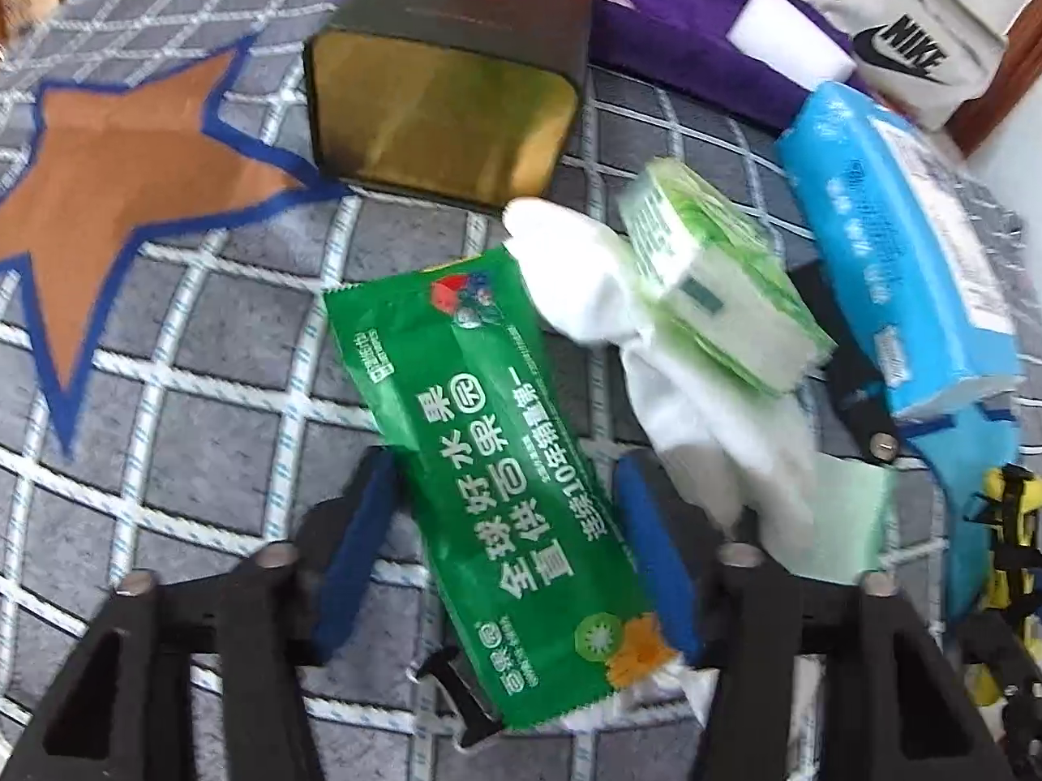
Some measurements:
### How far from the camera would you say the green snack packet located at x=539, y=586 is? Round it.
approximately 4 in

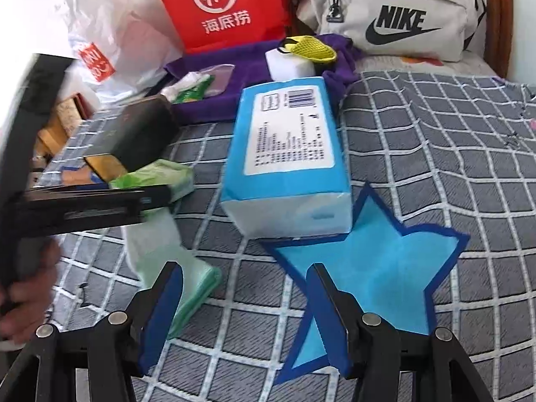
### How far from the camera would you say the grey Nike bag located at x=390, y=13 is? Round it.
approximately 11 in

